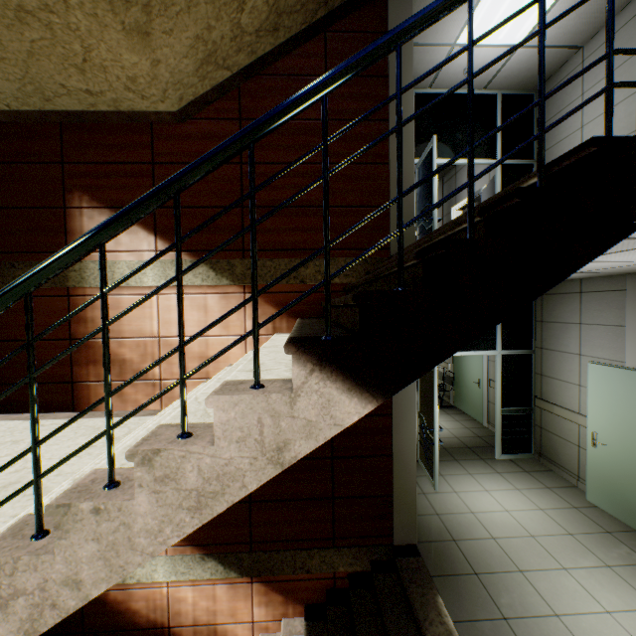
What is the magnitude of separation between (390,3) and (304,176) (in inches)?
87.2

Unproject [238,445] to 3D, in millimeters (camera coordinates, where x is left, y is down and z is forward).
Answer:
(271, 439, 1093)

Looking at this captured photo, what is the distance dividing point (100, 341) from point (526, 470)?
6884 millimetres

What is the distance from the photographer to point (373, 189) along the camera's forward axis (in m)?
3.77

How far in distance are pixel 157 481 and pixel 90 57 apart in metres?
3.46

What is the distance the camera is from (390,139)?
3732 millimetres

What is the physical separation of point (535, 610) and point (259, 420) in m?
3.85

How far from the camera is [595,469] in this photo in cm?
452

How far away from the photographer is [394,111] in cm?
372

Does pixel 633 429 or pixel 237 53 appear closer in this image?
pixel 237 53

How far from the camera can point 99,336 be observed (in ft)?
12.1

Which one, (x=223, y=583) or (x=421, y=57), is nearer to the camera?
(x=223, y=583)

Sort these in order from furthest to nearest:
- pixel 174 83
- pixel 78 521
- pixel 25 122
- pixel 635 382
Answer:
pixel 635 382 > pixel 25 122 > pixel 174 83 > pixel 78 521

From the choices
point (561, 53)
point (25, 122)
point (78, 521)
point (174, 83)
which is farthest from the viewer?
point (561, 53)

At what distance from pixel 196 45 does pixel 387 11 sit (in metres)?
2.35

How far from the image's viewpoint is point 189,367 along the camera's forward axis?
3.75 m

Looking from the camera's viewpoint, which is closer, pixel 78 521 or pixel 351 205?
pixel 78 521

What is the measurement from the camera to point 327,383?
3.61ft

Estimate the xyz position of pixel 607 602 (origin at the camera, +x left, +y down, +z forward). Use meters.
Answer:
(-2.82, 2.77, 3.10)

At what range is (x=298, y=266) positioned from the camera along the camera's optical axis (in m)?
1.17

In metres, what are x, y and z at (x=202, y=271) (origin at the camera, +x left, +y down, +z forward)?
(1.34, -0.54, 3.69)

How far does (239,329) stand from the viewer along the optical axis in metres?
3.76

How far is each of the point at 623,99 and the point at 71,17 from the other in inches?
245
